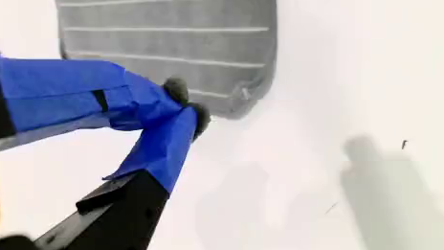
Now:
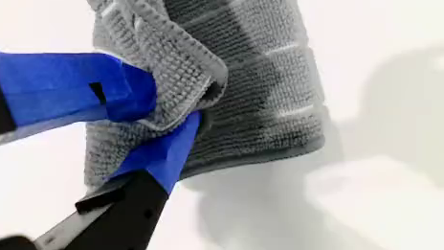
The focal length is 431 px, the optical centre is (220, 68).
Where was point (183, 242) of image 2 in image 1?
[279, 158]
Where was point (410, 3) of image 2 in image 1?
out of view
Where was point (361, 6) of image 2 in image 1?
out of view
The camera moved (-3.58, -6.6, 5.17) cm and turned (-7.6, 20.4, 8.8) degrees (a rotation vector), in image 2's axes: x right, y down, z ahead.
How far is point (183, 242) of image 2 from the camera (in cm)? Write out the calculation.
In image 1: (279, 158)
Lens distortion: small
With the camera's turn undone = (279, 158) rotated by (7.6, -20.4, -8.8) degrees = (133, 102)
Disparity in y = 102 - 242 = -140 px
Pixels from centre = 102 - 68 = 34 px
Depth = (focal length * move down - pixels from centre * move ahead) / disparity = (431 * (-6.6) - 34 * 5.17) / (-140) = (-2844.6 - 175.78) / (-140) = -3020.38 / (-140) = 21.6 cm
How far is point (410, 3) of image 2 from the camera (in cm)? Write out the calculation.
In image 1: out of view, so can't triangulate
Depth by eye ~ 15.5 cm
